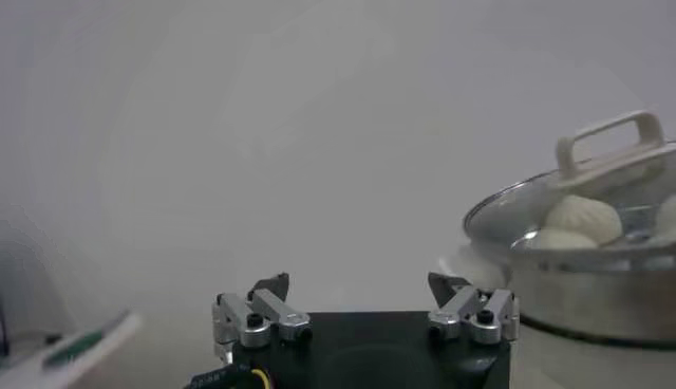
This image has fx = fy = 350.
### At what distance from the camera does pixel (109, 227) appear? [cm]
Measured from the camera, pixel (109, 227) is 66.5 centimetres away.

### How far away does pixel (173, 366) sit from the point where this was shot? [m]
The z-distance from the camera to pixel (173, 366) is 0.687 metres.

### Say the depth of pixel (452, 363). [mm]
Measured from the camera, pixel (452, 363) is 139 millimetres away.

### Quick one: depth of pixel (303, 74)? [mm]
The depth of pixel (303, 74) is 606 millimetres.

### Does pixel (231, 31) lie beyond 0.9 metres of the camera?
no

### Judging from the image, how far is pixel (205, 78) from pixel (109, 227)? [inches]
Pixel (109, 227) lies at a distance from pixel (205, 78) of about 13.4 inches.

